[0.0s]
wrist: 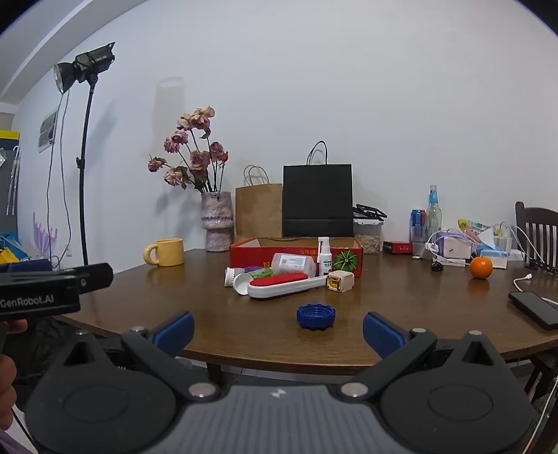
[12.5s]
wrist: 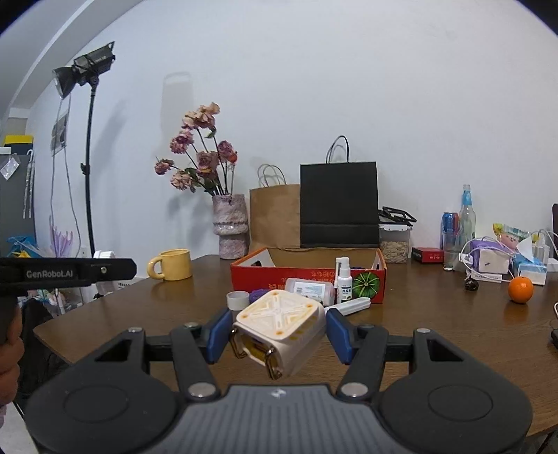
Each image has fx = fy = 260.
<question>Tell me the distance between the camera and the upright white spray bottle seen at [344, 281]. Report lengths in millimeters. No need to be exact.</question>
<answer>467 millimetres</answer>
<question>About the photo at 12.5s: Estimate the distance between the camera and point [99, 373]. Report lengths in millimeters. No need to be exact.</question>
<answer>53 millimetres</answer>
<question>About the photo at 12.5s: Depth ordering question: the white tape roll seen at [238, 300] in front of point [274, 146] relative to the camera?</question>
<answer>Yes</answer>
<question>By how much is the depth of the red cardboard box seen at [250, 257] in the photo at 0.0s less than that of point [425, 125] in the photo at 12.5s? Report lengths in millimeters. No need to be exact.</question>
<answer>111 millimetres</answer>
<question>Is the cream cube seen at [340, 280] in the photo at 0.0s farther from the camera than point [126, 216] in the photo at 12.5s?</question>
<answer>No</answer>
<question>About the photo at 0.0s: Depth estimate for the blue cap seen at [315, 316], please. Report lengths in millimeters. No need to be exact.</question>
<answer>342 millimetres</answer>
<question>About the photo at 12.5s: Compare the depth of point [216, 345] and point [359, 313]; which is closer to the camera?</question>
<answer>Point [216, 345]</answer>
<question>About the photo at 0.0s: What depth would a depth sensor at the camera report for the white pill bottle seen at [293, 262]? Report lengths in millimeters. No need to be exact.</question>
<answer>542 millimetres</answer>
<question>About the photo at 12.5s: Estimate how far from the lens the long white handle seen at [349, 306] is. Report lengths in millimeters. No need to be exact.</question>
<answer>440 millimetres</answer>
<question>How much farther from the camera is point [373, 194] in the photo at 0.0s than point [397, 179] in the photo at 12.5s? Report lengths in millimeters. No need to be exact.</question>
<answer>144 millimetres</answer>
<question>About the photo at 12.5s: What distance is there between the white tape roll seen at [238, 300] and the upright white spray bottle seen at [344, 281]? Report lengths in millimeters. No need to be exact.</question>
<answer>203 millimetres</answer>
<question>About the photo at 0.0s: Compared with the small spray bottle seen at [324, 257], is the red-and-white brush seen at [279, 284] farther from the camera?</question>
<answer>No</answer>
